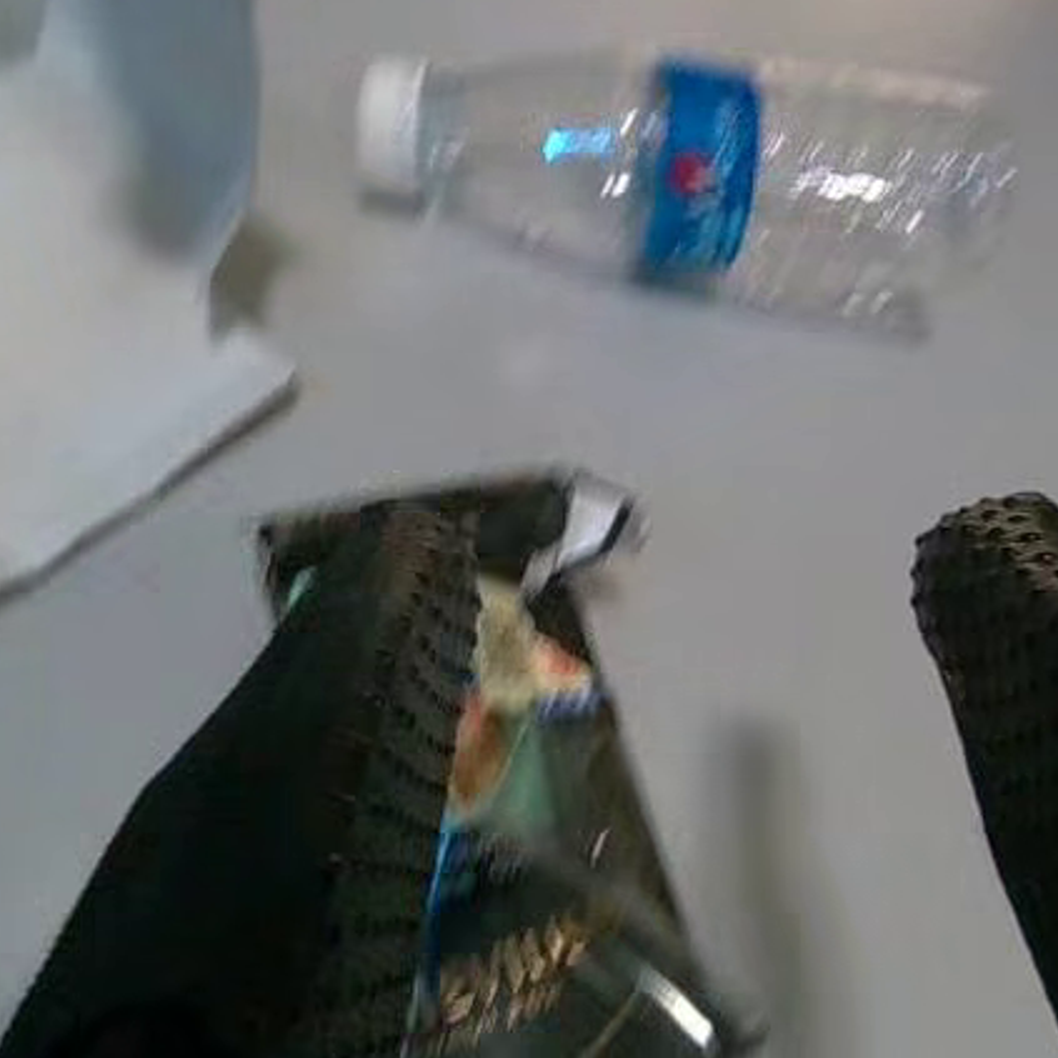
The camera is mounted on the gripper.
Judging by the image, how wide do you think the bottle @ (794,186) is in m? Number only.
0.053
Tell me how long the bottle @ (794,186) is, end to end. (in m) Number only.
0.160
